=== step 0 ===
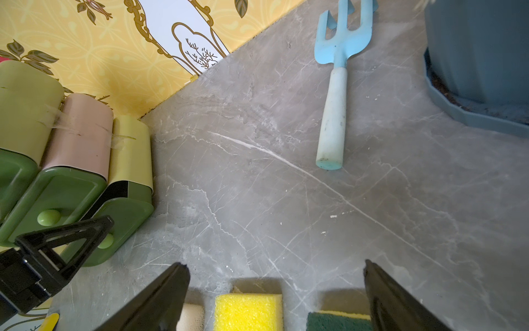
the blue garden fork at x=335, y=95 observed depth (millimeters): 197
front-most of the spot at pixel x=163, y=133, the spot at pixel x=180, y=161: spot at pixel x=180, y=161
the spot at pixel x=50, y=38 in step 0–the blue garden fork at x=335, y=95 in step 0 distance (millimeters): 609
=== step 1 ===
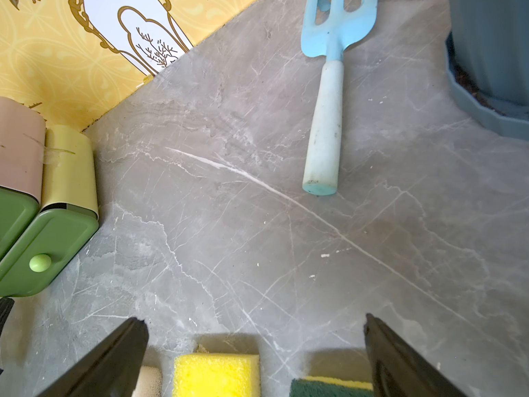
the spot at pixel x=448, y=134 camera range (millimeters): 166
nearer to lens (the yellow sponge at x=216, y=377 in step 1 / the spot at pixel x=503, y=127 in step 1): spot at pixel x=503, y=127 in step 1
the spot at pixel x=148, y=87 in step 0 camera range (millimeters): 514
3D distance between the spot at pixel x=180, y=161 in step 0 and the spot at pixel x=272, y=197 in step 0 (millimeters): 231
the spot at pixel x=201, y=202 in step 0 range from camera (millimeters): 291
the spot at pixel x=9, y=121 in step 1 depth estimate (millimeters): 310
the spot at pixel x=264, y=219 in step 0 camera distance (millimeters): 221
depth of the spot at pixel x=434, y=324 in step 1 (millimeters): 139
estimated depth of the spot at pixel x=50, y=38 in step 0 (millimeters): 401
